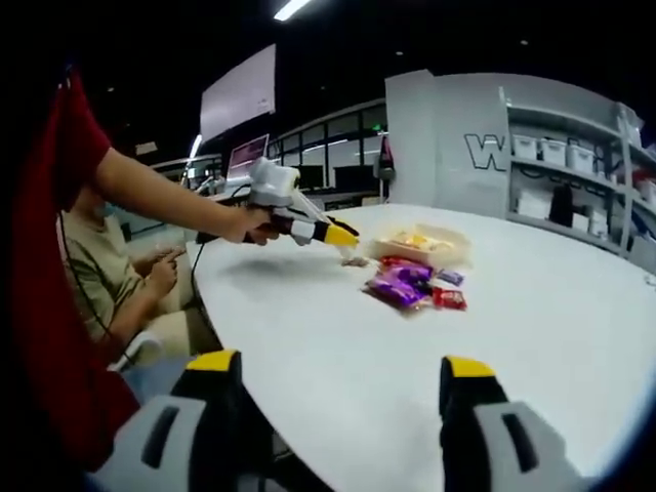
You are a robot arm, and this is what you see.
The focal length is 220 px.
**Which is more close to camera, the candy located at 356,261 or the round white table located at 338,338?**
round white table

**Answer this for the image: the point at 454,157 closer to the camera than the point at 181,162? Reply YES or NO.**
YES

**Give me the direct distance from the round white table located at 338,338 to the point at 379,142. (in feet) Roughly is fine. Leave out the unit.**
12

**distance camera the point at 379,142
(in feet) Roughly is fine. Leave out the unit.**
10

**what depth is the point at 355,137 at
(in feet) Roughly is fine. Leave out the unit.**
11

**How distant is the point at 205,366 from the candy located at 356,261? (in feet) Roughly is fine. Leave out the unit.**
1

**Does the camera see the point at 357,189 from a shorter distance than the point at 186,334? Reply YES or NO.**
NO

